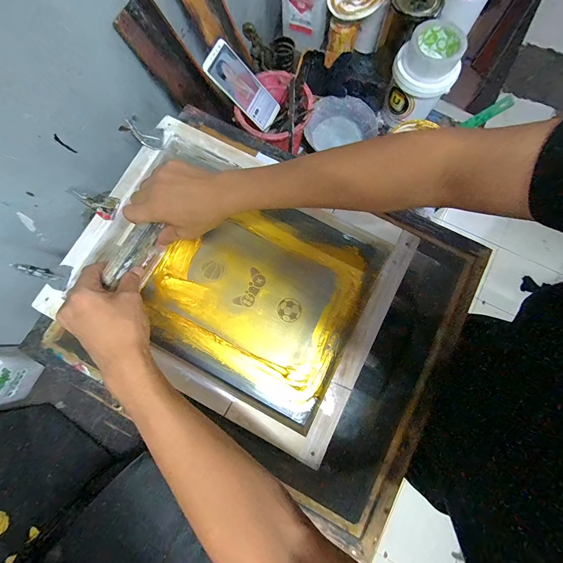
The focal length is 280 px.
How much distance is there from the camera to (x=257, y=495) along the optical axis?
248mm

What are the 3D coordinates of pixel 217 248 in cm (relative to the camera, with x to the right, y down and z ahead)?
(-10.6, -5.5, 45.6)

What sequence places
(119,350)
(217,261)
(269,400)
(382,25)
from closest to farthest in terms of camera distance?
(119,350), (269,400), (217,261), (382,25)

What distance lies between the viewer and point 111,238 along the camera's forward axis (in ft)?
1.418

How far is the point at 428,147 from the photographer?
0.245m

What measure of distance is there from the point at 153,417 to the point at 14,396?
48.1cm

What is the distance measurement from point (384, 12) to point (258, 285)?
66.3 cm

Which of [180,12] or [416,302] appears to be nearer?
[416,302]

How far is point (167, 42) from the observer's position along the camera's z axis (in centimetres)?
49.5

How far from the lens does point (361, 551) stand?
377 millimetres

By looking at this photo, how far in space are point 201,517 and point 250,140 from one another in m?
0.528

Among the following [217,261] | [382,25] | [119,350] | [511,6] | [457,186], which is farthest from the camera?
[511,6]

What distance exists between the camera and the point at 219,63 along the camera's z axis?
1.652 ft

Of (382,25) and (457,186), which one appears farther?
(382,25)

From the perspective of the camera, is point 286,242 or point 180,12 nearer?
point 286,242

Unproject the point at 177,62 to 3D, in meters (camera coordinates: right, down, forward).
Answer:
(-0.195, -0.409, 0.517)

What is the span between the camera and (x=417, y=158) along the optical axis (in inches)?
9.77

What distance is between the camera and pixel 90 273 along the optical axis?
12.26 inches

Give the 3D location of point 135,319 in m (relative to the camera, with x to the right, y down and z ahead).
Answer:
(-0.158, 0.041, 0.301)

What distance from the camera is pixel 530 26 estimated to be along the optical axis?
1.585 m

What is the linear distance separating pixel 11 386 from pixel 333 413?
1.939 ft

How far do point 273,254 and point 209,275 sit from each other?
11.0cm

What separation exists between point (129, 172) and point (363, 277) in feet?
1.351
